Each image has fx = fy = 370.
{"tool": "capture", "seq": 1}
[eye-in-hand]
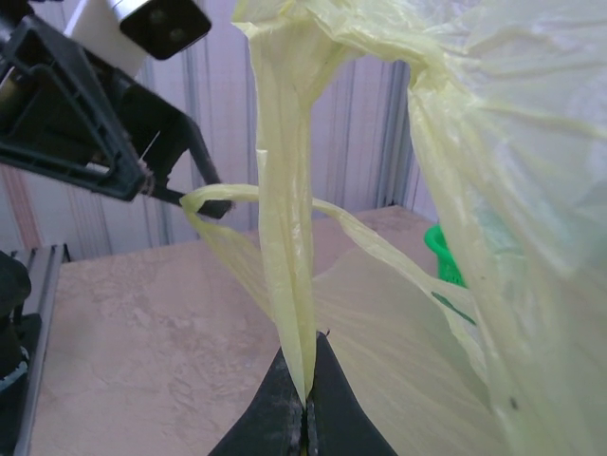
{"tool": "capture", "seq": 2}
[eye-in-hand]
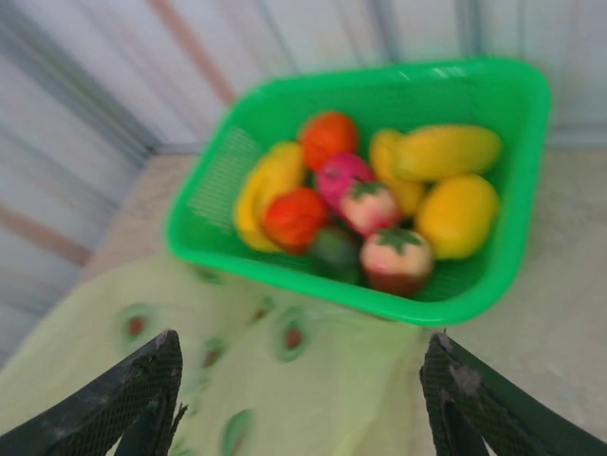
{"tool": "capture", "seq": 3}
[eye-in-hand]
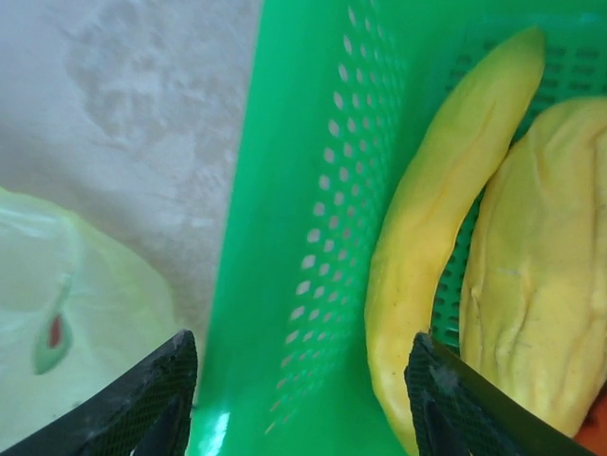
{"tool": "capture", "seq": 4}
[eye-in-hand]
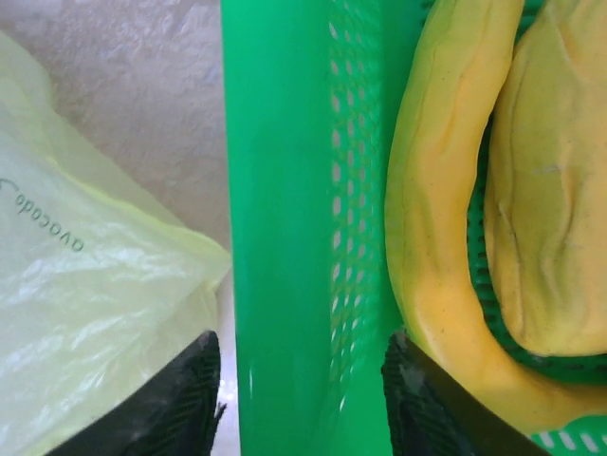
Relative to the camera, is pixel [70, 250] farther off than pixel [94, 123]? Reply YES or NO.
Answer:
NO.
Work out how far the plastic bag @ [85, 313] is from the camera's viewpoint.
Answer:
The plastic bag @ [85, 313] appears at a camera distance of 121mm.
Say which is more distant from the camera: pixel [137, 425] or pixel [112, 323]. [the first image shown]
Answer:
Of pixel [137, 425] and pixel [112, 323], the one farther from the camera is pixel [112, 323].
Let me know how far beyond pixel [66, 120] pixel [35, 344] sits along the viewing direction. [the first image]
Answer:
The depth of pixel [35, 344] exceeds that of pixel [66, 120] by 264mm.
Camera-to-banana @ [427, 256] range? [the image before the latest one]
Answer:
From the lens, the banana @ [427, 256] is about 136mm away.
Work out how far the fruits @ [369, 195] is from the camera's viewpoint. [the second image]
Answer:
The depth of the fruits @ [369, 195] is 350mm.
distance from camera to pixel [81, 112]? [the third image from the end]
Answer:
By my estimate, pixel [81, 112] is 684mm from the camera.
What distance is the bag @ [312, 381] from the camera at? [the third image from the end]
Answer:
The bag @ [312, 381] is at a depth of 303mm.
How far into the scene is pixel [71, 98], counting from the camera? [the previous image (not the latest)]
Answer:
Pixel [71, 98] lies at roughly 218mm from the camera.
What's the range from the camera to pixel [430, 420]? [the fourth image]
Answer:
The z-distance from the camera to pixel [430, 420] is 70mm.
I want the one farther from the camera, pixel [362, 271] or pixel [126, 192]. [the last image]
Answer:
Comparing pixel [126, 192] and pixel [362, 271], the more distant object is pixel [126, 192].
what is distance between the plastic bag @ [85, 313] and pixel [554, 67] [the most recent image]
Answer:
Measured in 3D, the distance from the plastic bag @ [85, 313] to pixel [554, 67] is 163mm.
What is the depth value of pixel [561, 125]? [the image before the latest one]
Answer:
Measured from the camera, pixel [561, 125] is 122mm away.
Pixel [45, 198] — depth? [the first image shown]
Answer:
Seen from the camera, pixel [45, 198] lies at a depth of 636mm.
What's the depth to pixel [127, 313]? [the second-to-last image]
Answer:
The camera's distance to pixel [127, 313] comes out to 213mm.
